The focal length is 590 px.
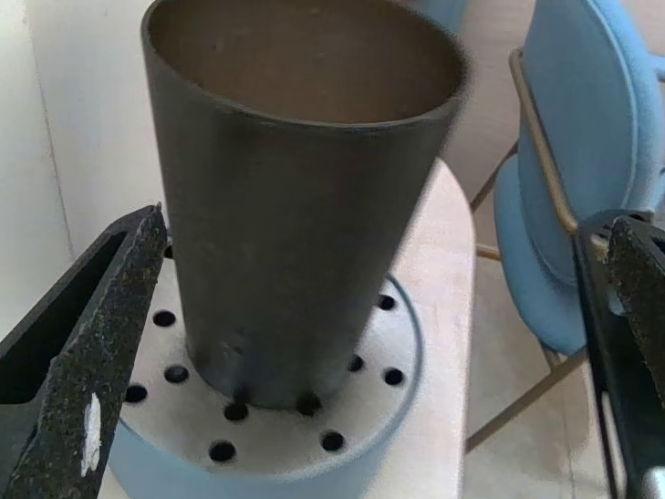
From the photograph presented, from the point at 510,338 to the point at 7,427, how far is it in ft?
4.375

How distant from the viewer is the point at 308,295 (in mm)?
151

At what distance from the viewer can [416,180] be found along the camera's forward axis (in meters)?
0.135

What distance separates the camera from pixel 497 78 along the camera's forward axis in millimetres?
1209

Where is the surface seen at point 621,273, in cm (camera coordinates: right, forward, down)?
(5.9, 12.1, 0.5)

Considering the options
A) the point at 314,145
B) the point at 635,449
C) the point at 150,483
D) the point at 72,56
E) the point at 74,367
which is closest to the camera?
the point at 74,367

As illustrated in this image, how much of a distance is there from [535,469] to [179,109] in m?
1.152

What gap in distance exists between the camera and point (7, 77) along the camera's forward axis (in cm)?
14.0

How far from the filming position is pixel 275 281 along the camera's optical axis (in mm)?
146

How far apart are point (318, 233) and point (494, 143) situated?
4.052 feet

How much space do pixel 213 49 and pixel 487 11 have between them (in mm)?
1100

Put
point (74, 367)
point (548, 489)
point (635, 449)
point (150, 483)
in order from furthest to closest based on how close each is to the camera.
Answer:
point (548, 489), point (635, 449), point (150, 483), point (74, 367)

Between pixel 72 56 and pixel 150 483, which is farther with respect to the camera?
pixel 150 483

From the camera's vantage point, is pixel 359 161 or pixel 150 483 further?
pixel 150 483

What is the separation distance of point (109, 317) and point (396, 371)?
0.133m

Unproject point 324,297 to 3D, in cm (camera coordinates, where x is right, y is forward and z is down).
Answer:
(-0.2, 15.4, 1.2)

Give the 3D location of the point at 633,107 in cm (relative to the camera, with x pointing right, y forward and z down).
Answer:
(30.3, 59.4, -14.3)

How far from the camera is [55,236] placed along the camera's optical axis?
17.8 centimetres

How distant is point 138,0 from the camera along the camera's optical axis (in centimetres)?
19.3

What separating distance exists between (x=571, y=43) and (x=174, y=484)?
0.722 metres

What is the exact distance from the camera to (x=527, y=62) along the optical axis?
0.949 m

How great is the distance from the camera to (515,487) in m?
1.069

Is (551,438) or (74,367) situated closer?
(74,367)
